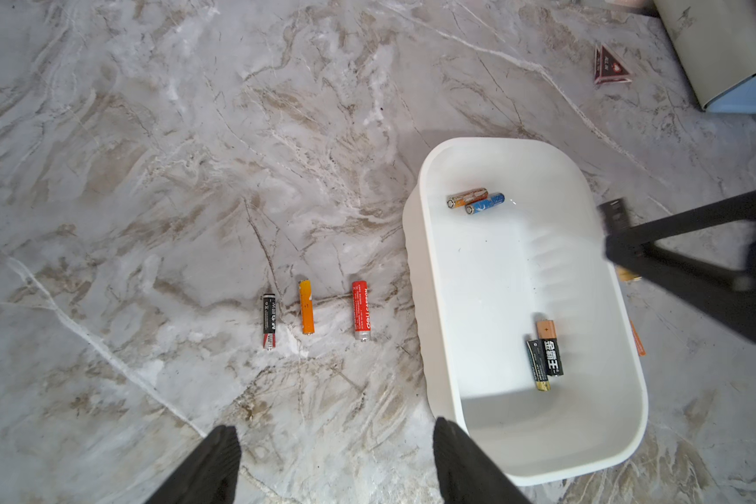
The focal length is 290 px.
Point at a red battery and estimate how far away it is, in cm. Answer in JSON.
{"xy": [360, 310], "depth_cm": 25.0}
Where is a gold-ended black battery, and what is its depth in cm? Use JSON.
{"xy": [537, 363], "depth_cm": 27.5}
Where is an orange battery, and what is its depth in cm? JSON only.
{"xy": [306, 307], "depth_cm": 24.6}
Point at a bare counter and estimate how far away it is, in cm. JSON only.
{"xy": [106, 226], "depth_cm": 23.9}
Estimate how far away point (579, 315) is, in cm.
26.4
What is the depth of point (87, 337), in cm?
22.0
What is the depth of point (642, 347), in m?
0.312
